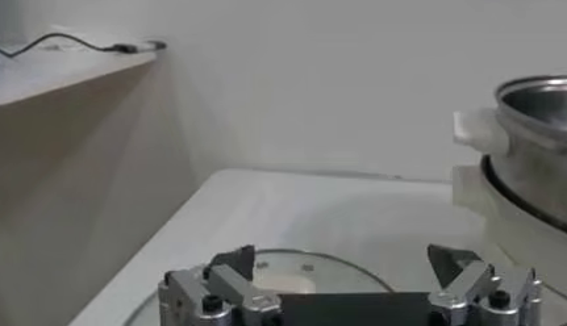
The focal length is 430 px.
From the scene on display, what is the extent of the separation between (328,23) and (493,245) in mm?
433

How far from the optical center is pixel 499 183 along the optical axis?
359mm

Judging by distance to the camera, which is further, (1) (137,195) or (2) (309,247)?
(1) (137,195)

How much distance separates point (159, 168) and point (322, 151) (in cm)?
32.7

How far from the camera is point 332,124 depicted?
0.736 metres

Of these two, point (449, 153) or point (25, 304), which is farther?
point (25, 304)

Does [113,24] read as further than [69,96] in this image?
No

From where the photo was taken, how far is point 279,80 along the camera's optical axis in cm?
73.3

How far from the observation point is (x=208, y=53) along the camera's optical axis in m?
0.749

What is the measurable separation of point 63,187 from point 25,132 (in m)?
0.133

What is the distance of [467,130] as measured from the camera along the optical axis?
14.50 inches

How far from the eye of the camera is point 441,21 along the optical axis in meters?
0.628

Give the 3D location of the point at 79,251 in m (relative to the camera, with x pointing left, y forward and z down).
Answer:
(0.451, 1.003, 0.196)

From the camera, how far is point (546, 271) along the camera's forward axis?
0.317 m

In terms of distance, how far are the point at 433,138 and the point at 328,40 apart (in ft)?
0.776

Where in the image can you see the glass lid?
[291, 267]

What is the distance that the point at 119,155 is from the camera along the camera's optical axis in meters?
0.876

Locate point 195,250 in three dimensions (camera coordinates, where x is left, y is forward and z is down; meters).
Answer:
(0.110, 0.562, 0.110)
